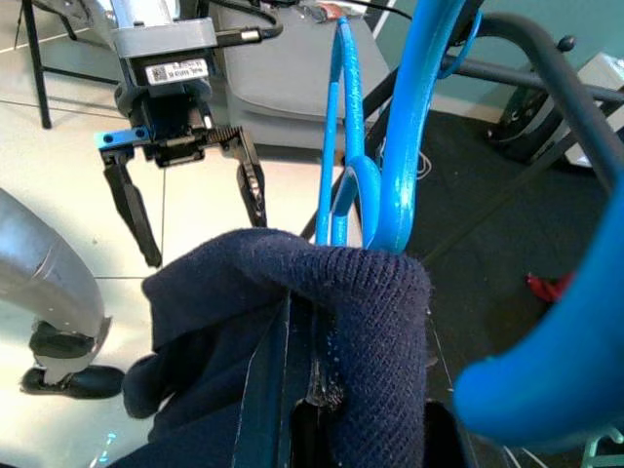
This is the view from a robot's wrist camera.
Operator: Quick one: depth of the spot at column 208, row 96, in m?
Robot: 0.286 metres
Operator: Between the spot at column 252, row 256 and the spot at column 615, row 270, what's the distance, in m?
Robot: 0.070 metres
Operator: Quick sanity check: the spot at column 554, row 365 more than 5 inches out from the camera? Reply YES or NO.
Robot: NO
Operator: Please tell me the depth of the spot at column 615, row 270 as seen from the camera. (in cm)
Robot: 6.2 centimetres
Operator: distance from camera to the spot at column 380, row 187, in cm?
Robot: 7.3 centimetres
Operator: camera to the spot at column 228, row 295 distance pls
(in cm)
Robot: 12.4 centimetres
